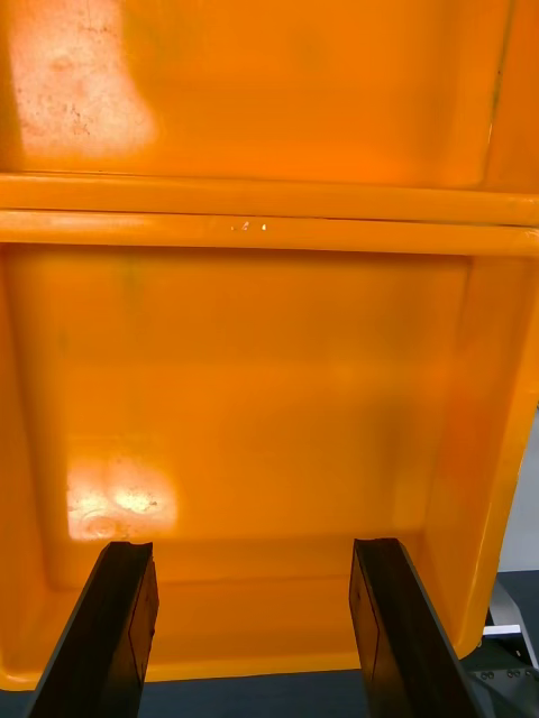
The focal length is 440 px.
**Question:** Judging from the image, how far is the surface at (70, 162) from the surface at (75, 351), in cm? A rough figure will do. Tell me briefly.
**Answer:** 12 cm

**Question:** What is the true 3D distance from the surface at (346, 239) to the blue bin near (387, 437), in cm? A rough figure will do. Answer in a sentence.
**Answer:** This photo doesn't show any blue bin.

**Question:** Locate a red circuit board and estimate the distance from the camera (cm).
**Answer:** I don't see any red circuit board in this image.

